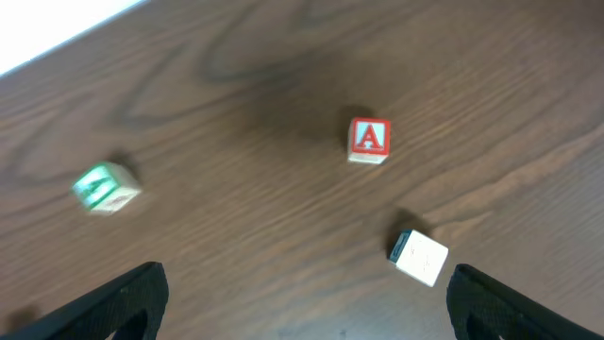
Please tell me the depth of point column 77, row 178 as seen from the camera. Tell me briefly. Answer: In this image, the depth of point column 77, row 178 is roughly 281 millimeters.
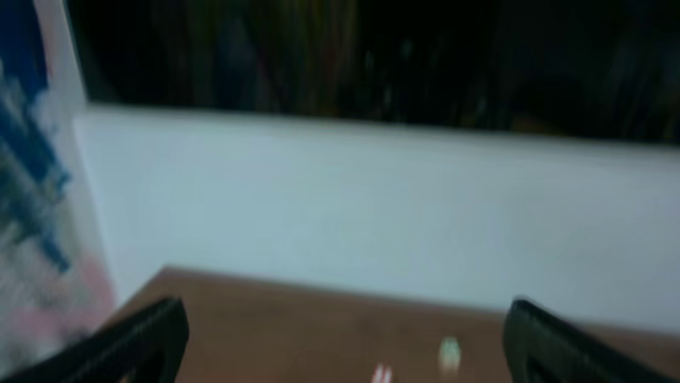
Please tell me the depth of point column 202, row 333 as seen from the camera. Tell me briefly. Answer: In this image, the depth of point column 202, row 333 is roughly 690 millimeters.
